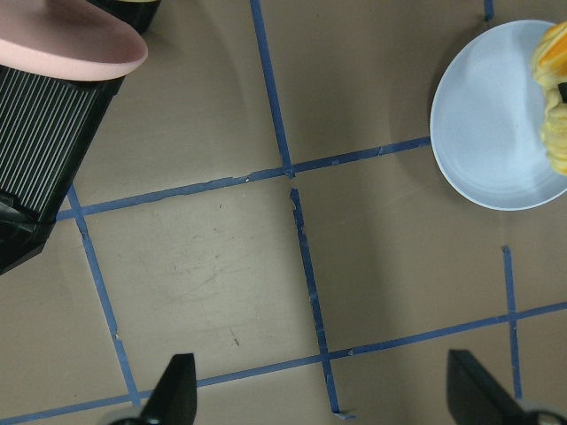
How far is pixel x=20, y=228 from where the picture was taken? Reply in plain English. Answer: Estimated at 41.7 centimetres.
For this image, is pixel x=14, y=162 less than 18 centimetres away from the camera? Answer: no
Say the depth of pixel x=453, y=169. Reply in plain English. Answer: I'd estimate 46.0 centimetres.
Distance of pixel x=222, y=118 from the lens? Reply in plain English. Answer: 44.5 centimetres, roughly.
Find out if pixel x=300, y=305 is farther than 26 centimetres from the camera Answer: yes
